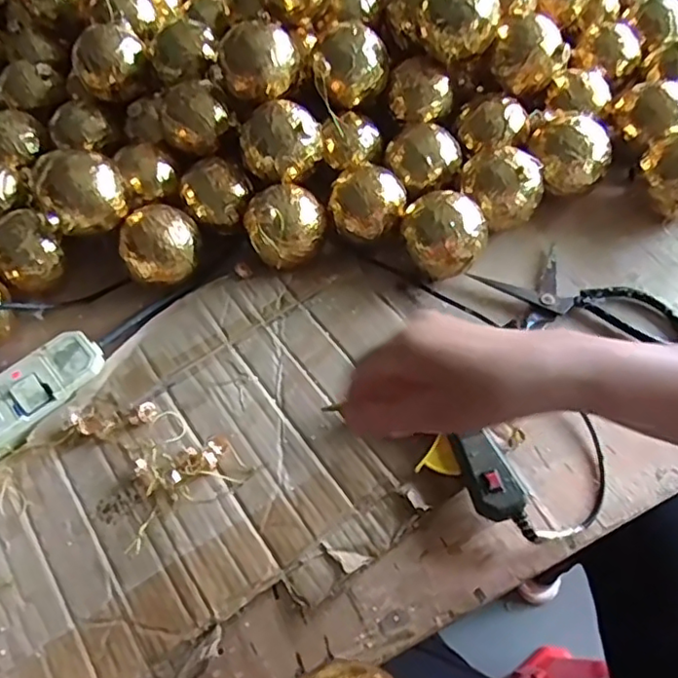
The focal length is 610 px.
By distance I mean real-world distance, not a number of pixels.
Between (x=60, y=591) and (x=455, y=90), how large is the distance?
0.57 meters

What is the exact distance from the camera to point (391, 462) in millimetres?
463

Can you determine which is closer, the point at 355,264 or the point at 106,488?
the point at 106,488

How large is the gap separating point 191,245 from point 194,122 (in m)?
0.13

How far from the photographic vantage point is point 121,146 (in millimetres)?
636

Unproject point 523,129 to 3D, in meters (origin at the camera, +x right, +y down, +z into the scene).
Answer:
(0.183, -0.208, 0.608)

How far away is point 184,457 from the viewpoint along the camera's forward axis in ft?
1.54

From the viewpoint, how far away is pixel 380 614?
1.357 ft

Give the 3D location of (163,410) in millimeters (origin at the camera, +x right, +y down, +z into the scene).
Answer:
(-144, 59, 503)

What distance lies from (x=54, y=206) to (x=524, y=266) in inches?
16.42

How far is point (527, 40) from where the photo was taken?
22.64 inches

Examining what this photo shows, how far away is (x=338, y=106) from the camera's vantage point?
59.3cm

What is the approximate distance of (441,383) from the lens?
337mm

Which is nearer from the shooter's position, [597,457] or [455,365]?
[455,365]

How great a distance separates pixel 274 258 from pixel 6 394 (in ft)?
0.82

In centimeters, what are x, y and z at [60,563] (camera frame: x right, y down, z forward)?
(-20.1, 16.2, 44.3)

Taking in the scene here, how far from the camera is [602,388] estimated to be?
323mm

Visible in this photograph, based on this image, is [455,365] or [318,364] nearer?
[455,365]

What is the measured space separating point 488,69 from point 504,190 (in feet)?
0.50

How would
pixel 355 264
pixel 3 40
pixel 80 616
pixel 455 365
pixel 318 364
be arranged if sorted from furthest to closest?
pixel 3 40
pixel 355 264
pixel 318 364
pixel 80 616
pixel 455 365

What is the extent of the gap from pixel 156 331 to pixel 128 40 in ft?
1.01

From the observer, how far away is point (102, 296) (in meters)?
0.59

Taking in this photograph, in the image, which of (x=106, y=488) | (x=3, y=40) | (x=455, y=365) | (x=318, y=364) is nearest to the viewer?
(x=455, y=365)
